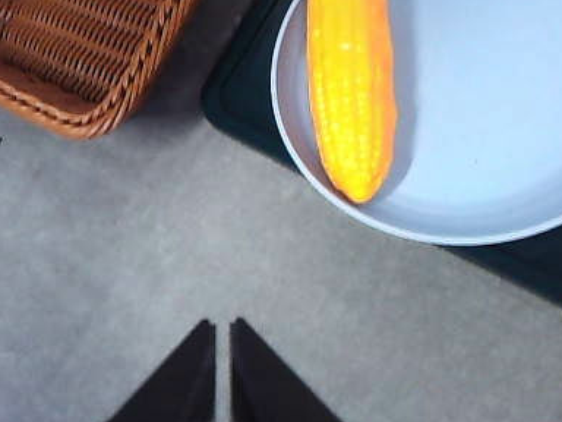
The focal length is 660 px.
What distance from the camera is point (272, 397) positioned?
0.297ft

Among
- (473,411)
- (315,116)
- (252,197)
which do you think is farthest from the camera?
(252,197)

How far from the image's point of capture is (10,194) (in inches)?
16.99

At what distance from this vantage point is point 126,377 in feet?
1.244

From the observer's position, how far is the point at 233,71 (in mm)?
412

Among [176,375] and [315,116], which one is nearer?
[176,375]

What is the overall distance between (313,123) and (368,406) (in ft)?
0.494

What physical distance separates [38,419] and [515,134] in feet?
1.027

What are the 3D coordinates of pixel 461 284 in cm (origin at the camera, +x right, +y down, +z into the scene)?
(9.2, 3.8, 35.2)

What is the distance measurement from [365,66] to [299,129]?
0.051 metres

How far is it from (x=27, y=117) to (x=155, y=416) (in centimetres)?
32.7

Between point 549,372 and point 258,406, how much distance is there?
0.280m

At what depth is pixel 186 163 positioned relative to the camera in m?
0.406

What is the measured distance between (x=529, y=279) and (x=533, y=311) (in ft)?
0.052

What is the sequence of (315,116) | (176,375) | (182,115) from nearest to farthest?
(176,375), (315,116), (182,115)

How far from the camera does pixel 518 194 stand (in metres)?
0.350

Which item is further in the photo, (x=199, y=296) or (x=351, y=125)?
(x=199, y=296)

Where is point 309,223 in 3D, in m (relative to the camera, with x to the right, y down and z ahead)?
(0.016, 0.007, 0.379)

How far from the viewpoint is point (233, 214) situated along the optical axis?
0.389m

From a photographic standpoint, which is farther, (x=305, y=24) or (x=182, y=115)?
(x=182, y=115)

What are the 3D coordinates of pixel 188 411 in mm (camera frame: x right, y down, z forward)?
(-12, 26, 86)

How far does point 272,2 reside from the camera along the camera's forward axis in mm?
418

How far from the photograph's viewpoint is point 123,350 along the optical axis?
0.384 m
